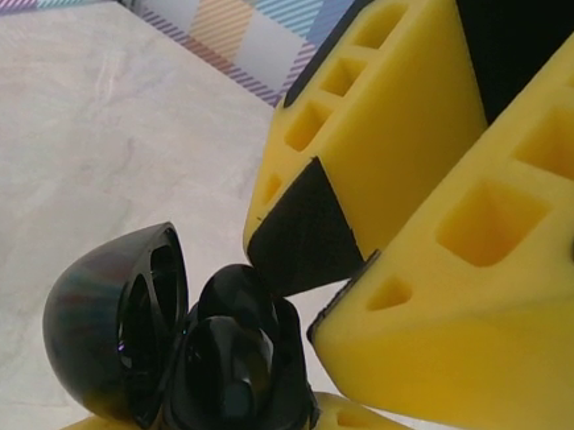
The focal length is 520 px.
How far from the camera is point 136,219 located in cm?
43.9

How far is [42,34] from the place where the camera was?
598 mm

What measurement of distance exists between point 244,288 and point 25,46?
593 millimetres

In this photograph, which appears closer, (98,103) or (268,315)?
(268,315)

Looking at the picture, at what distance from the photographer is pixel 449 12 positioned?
0.095 m

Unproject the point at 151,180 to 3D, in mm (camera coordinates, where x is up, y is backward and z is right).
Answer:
(33, -485, -130)

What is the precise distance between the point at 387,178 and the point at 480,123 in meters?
0.023

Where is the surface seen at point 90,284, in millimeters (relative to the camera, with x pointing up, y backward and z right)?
(-9, -65, -26)

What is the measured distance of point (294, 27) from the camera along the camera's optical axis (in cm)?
73.5

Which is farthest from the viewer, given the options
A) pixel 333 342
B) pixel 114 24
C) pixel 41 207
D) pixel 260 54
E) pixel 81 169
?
pixel 260 54

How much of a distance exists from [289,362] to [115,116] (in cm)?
51.1

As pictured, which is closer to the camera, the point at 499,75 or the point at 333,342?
the point at 333,342

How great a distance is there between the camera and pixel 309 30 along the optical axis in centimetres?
73.0

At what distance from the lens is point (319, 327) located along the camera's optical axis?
0.239 ft

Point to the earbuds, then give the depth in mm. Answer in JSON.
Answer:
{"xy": [223, 369], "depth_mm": 64}

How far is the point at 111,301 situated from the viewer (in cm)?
6.2

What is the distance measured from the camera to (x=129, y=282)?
0.066 m

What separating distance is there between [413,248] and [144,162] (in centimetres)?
46.5
